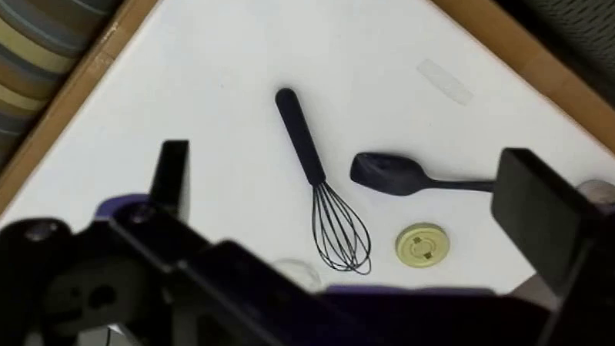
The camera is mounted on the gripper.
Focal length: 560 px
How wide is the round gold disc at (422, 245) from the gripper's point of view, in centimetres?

About 6.9 cm

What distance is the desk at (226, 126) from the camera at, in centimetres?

About 65.6 cm

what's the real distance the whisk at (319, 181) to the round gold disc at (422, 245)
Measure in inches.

About 6.8 in

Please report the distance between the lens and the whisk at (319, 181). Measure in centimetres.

About 66.3 cm

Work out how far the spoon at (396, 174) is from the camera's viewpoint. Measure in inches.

About 25.8 in

